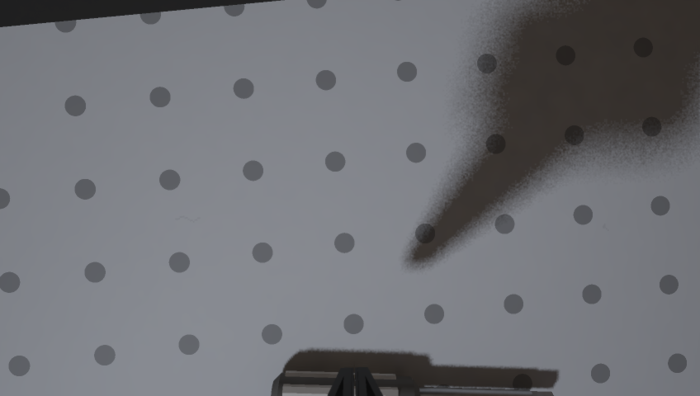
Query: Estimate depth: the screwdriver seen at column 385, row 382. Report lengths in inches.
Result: 6.2 in
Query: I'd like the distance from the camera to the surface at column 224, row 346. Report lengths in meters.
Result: 0.166 m
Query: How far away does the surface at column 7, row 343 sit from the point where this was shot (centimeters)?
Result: 16.2 cm
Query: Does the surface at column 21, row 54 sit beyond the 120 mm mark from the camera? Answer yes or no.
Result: yes
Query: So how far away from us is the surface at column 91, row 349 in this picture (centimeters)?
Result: 16.4 cm
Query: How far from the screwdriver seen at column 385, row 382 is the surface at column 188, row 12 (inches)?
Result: 7.2 in
